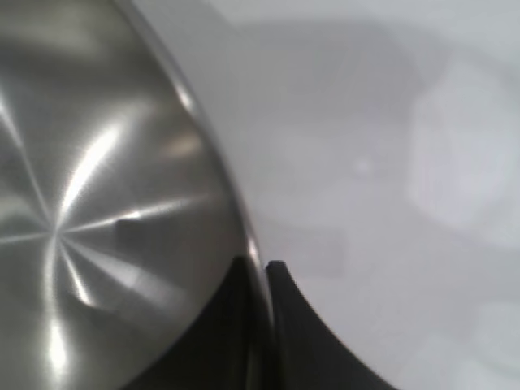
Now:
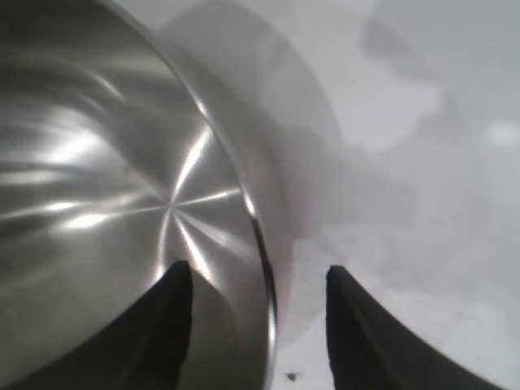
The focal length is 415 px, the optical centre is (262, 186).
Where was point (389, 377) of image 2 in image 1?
on the gripper
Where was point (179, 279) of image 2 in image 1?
on the gripper
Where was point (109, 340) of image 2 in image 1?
on the gripper
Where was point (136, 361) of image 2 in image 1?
on the gripper
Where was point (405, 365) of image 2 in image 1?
on the gripper
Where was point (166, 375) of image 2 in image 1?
on the gripper
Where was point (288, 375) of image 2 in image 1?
out of view
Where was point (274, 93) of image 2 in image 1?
out of view
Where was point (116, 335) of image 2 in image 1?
on the gripper
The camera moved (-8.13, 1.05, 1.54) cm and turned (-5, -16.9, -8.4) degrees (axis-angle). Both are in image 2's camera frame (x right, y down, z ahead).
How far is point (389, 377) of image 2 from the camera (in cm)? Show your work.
Same point in image 1: it moves with the camera, so can't triangulate
Depth by eye ≈ 7.0 cm
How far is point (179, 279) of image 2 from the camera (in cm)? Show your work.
Same point in image 1: it moves with the camera, so can't triangulate
Depth by eye ≈ 10.7 cm
